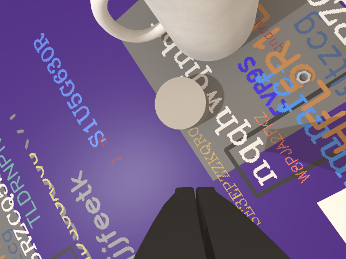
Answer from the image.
the nut near (303, 73) depth estimate: 18.1cm
distance camera to the cylinder near (181, 103): 18.6cm
lens-to-pixel (292, 68) distance: 18.7cm
pixel (70, 51)–the nut near (303, 73) distance: 23.4cm
